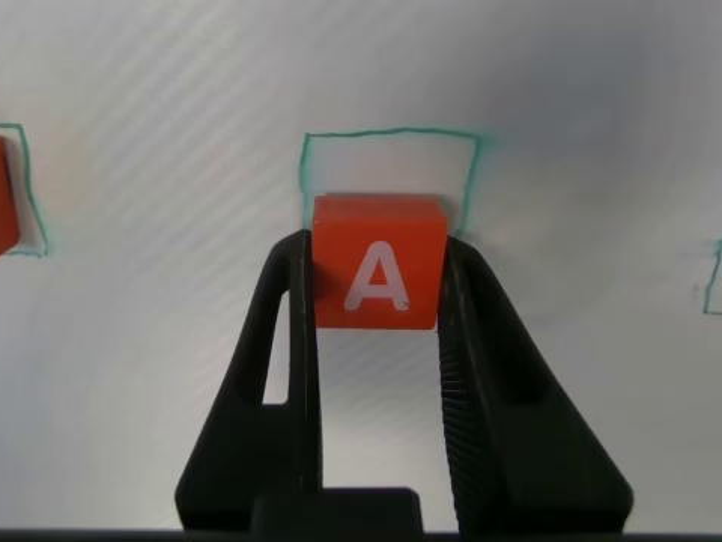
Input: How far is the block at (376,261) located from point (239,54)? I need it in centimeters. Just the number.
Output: 5.5
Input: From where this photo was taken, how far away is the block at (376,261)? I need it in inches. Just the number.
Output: 4.4
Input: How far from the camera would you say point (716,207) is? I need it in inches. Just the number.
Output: 4.9
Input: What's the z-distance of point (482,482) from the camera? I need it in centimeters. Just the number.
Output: 7.6
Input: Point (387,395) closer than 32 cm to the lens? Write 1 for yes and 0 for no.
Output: 1
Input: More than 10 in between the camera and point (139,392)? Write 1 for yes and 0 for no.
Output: 0
